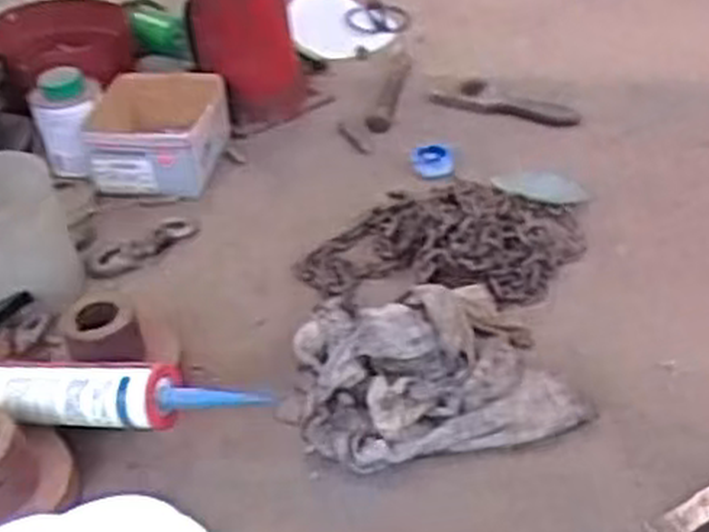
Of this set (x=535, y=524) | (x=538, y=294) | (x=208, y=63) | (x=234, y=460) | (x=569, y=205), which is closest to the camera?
(x=535, y=524)

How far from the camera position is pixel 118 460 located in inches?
34.04

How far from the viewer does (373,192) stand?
3.885 ft

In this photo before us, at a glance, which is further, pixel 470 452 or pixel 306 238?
pixel 306 238

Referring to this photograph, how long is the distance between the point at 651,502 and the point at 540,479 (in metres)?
0.09

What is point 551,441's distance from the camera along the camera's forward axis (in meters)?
0.81

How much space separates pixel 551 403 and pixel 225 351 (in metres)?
0.32

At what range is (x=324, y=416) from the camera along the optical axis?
83.4cm

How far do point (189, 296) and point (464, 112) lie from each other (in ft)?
1.58

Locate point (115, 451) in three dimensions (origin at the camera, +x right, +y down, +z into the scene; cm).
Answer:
(-20.4, 15.9, 86.4)

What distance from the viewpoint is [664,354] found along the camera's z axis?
88.7 cm

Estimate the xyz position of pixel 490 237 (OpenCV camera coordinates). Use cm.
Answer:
(14.4, -3.1, 101.7)

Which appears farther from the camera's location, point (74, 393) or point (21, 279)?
point (21, 279)

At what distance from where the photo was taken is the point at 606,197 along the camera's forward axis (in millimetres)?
1099

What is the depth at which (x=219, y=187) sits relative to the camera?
1.22m

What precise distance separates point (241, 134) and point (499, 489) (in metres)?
0.68

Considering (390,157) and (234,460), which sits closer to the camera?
(234,460)

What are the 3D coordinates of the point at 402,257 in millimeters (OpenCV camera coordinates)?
(52, -10, 1044)

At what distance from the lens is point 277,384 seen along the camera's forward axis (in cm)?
95.6

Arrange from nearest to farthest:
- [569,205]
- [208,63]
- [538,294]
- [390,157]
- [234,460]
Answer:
[234,460] < [538,294] < [569,205] < [390,157] < [208,63]

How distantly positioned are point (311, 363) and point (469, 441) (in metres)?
0.16

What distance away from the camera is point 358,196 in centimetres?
118.5

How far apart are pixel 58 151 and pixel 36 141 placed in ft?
0.11
